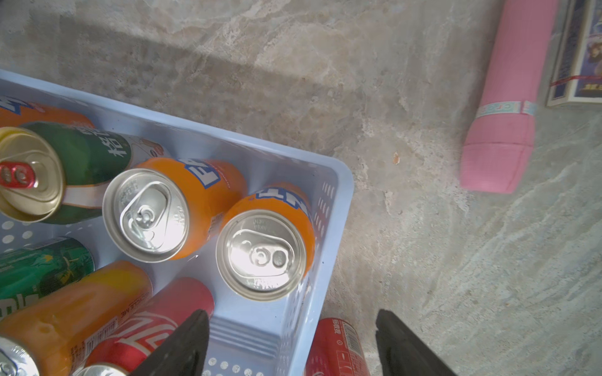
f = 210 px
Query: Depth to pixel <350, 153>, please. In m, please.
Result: 0.224 m
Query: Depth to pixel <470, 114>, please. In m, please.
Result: 0.208 m
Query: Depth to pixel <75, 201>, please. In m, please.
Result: 0.136 m
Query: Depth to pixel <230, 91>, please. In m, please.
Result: 0.225 m
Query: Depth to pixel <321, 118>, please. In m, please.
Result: 0.221 m
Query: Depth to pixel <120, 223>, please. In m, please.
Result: 0.130 m
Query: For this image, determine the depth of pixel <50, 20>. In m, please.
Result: 0.229 m
